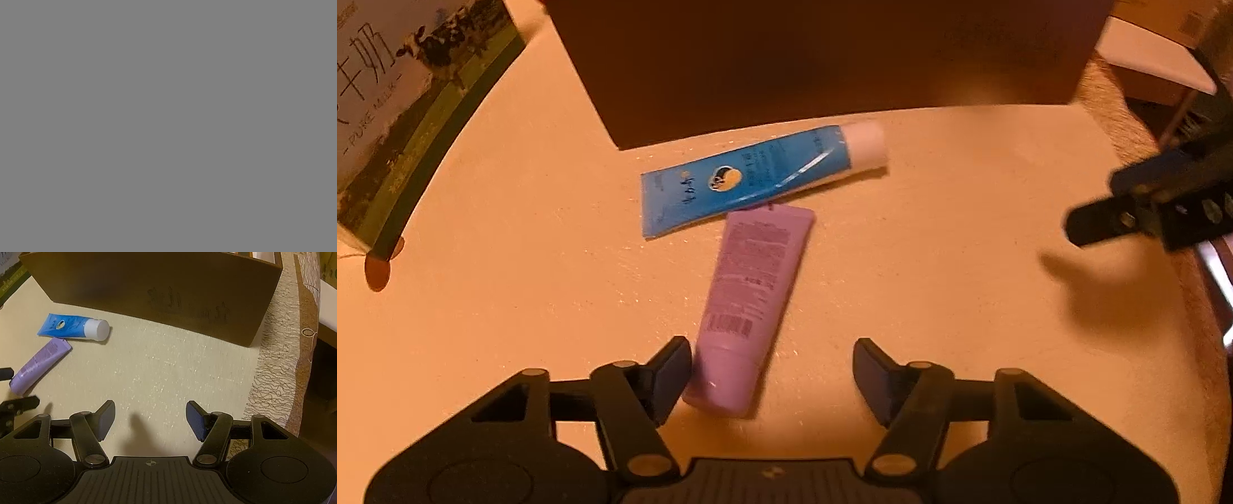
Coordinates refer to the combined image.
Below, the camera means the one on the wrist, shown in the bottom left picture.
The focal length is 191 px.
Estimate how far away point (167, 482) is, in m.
0.047
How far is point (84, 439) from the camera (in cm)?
6.9
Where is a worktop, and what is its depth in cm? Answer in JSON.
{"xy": [164, 366], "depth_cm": 21.5}
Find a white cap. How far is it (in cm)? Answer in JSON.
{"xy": [97, 330], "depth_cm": 22.5}
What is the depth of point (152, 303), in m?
0.209
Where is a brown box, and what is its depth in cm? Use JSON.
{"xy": [151, 290], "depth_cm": 18.9}
